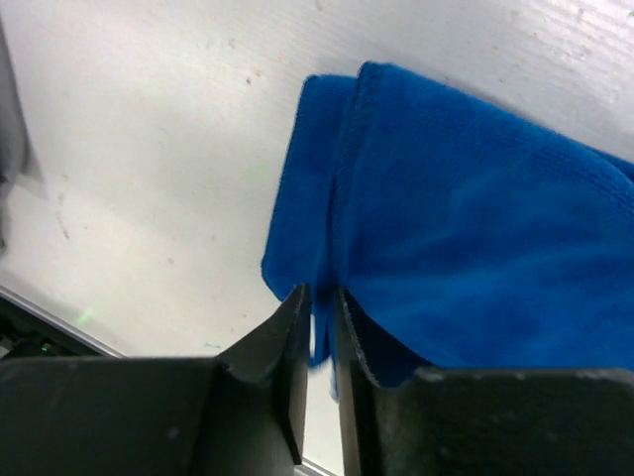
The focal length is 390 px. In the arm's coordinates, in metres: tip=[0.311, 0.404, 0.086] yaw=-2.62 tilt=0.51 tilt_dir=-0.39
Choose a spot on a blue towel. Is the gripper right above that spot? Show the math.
Blue towel: pixel (474, 227)
Where the gripper would land: (356, 234)
Offset right in the image ≈ 0.055 m
Offset up in the image ≈ 0.009 m
Image right, in the arm's axes = (cos(yaw), sin(yaw)) = (cos(-2.62), sin(-2.62)) = (-0.867, -0.498)
Image up, in the arm's axes = (-sin(yaw), cos(yaw)) = (0.498, -0.867)
Move = offset right × image right + offset up × image up = 0.055 × (-0.867, -0.498) + 0.009 × (0.498, -0.867) = (-0.043, -0.035) m
Goal = tip + move = (0.311, 0.404) + (-0.043, -0.035) = (0.268, 0.369) m
Distance to move = √((-0.043)² + (-0.035)²) = 0.055 m
Lined up (within 0.02 m)? 0.055 ≥ 0.02, so no
